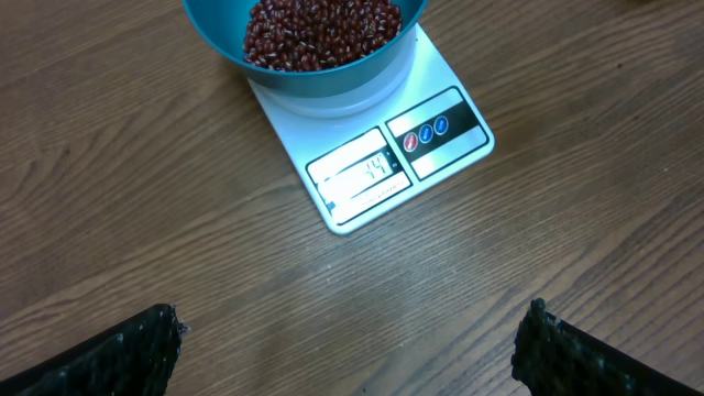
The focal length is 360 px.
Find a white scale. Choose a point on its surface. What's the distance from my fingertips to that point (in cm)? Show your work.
Where the fingertips would meet: at (349, 325), depth ≈ 9.5 cm
White scale: at (377, 141), depth ≈ 28.4 cm
Ahead = object depth − fingertip depth = 28.4 − 9.5 = 18.9 cm
Right of the fingertips ≈ 2.1 cm
Down from the fingertips ≈ -8.0 cm
Total distance = √(ahead² + right² + down²) = √(18.9² + 2.1² + (-8.0)²) = 20.6 cm
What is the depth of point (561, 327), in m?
0.079
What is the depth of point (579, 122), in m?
0.304
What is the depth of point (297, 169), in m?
0.282
